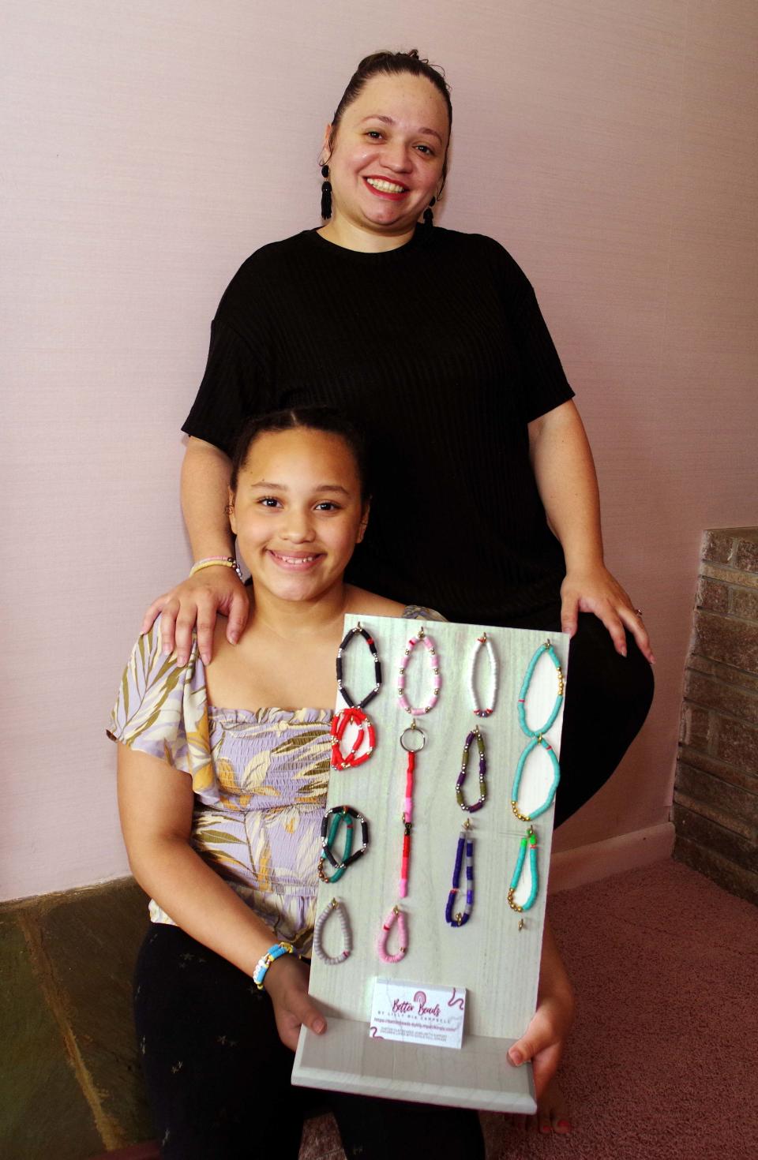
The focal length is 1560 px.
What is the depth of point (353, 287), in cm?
185.1
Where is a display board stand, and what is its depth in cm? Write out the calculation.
Pixel: (432, 862)
Edges: (418, 1098), (463, 626)
Size in the image = √((463 - 418)² + (1098 - 626)²) = 474 px
Physical size ≈ 45.5 cm
Depth = focal length · physical size / size in the image = 1560 · 45.5 / 474 = 149.7 cm
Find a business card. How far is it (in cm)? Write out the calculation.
Pixel: (418, 1013)
Edges: (372, 1007), (462, 1019)
Size in the image = √((462 - 372)² + (1019 - 1007)²) = 91 px
Physical size ≈ 8.6 cm
Depth = focal length · physical size / size in the image = 1560 · 8.6 / 91 = 147.4 cm
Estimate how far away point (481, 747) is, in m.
1.498
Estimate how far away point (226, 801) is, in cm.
166.6
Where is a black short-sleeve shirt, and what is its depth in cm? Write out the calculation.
Pixel: (409, 400)
Edges: (287, 241), (552, 606)
Size in the image = √((552 - 287)² + (606 - 241)²) = 451 px
Physical size ≈ 53.9 cm
Depth = focal length · physical size / size in the image = 1560 · 53.9 / 451 = 186.4 cm
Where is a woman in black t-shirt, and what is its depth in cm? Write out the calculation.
Pixel: (429, 434)
Edges: (340, 101), (560, 1116)
Size in the image = √((560 - 340)² + (1116 - 101)²) = 1039 px
Physical size ≈ 123.2 cm
Depth = focal length · physical size / size in the image = 1560 · 123.2 / 1039 = 185.0 cm
